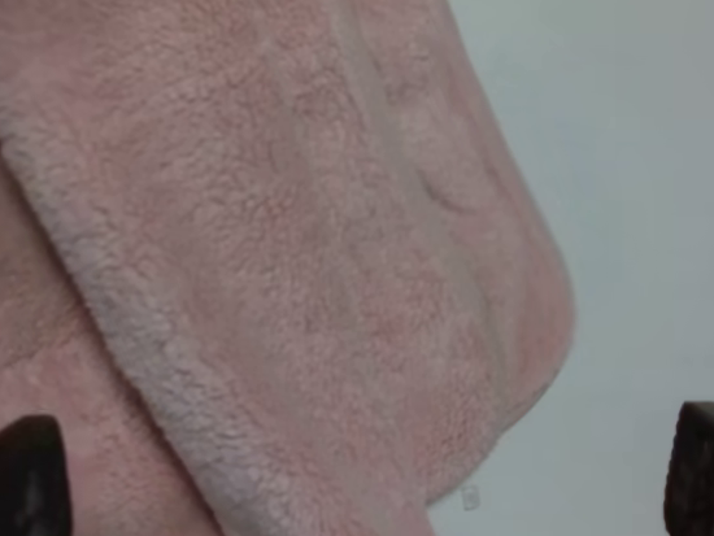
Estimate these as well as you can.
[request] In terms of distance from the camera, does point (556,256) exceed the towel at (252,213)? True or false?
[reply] True
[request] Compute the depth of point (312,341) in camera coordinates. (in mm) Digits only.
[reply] 192
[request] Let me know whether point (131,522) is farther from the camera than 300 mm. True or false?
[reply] False
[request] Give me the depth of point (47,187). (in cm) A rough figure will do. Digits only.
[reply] 16
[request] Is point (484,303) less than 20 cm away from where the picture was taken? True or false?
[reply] False
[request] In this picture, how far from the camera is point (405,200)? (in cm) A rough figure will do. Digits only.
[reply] 23
